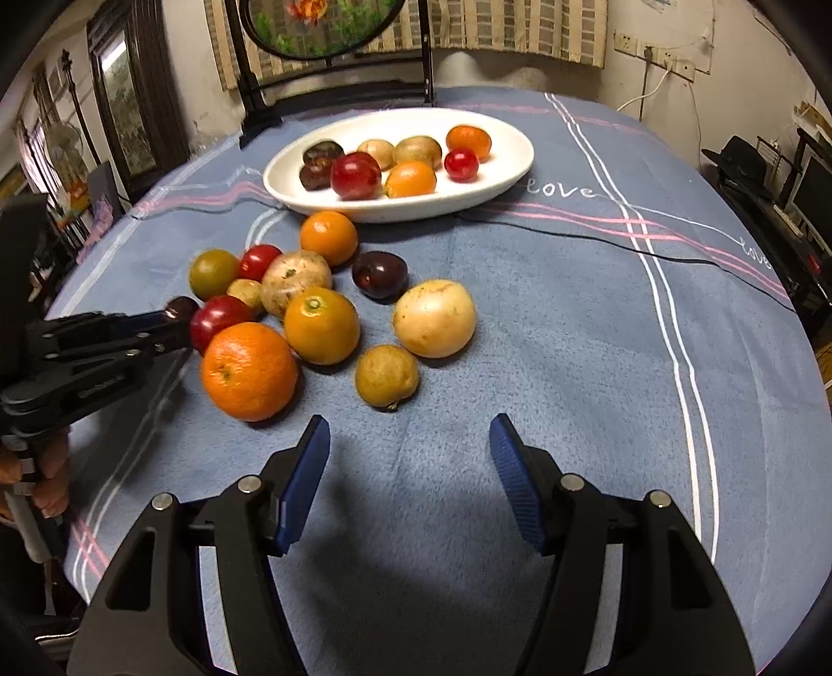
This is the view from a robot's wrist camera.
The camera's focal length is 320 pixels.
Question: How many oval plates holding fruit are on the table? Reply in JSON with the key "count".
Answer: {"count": 1}

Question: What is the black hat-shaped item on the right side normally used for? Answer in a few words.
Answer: Wearing on the head

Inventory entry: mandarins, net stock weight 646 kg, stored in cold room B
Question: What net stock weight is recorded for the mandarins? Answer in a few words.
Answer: 646 kg

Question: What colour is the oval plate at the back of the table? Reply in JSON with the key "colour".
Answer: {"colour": "white"}

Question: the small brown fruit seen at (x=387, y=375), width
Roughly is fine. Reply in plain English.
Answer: Around 28mm, I'd say.

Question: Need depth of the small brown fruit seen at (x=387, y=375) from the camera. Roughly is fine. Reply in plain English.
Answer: Maybe 133mm.

